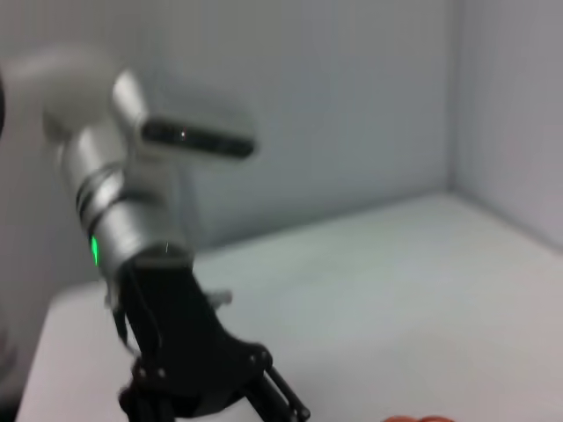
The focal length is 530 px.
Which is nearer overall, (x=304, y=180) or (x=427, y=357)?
(x=427, y=357)

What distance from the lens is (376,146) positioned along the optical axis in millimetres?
698

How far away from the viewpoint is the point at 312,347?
0.492 m

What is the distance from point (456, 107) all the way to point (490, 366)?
0.372 meters

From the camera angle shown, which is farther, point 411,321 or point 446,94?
point 446,94

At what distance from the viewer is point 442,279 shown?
1.842ft

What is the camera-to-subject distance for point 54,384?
505 mm

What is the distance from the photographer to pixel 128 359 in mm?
511

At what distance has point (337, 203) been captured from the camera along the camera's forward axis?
2.350 feet

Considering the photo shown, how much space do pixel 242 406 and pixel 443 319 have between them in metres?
0.204

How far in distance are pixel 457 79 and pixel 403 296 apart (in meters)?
0.309

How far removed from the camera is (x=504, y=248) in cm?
59.6

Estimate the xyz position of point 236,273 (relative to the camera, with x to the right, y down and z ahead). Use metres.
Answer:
(-0.061, 0.074, 0.635)

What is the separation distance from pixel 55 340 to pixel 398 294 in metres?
0.364

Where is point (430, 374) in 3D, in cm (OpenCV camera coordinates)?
(11.7, 13.3, 44.0)

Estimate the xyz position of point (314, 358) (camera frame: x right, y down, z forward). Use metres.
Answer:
(0.024, 0.131, 0.479)

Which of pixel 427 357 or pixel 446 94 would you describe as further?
pixel 446 94

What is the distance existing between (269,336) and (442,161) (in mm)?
365

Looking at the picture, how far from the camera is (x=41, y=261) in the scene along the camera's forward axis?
25.98 inches

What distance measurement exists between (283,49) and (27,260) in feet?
1.310

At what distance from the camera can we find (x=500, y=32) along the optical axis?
0.600 metres
